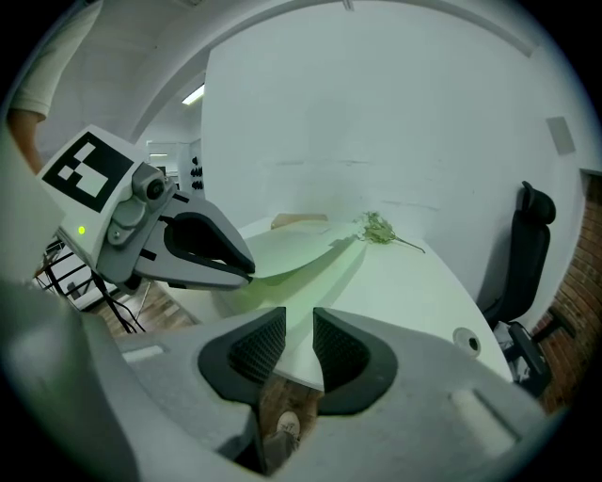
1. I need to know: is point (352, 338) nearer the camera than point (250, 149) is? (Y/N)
Y.
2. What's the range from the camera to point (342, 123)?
515 mm.
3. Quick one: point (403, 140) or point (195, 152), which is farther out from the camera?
Point (195, 152).
